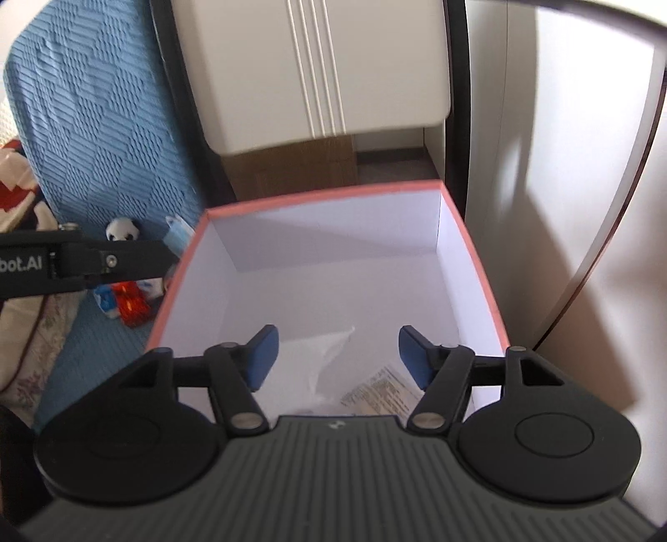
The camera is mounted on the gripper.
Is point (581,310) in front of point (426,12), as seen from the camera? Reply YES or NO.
NO
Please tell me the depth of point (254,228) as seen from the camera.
14.3 inches
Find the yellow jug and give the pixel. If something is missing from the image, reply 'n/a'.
n/a
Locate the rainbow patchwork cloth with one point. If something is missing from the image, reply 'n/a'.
n/a
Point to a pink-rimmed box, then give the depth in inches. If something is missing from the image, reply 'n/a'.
(325,193), 13.3 inches
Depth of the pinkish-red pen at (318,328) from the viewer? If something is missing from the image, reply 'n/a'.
n/a
